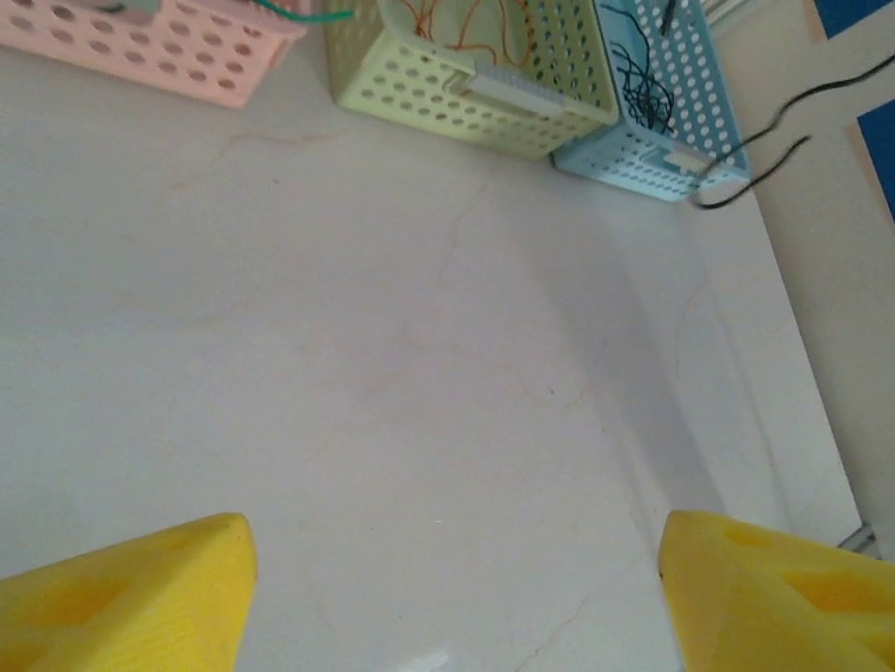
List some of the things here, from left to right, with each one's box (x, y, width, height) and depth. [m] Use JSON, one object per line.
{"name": "pink plastic basket", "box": [0, 0, 306, 108], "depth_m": 0.270}
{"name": "light green plastic basket", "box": [326, 0, 292, 160], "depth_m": 0.458}
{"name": "orange wire", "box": [400, 0, 133, 67], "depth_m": 0.434}
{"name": "blue plastic basket", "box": [552, 0, 198, 200], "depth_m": 0.487}
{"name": "black wire", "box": [601, 4, 74, 130], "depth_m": 0.587}

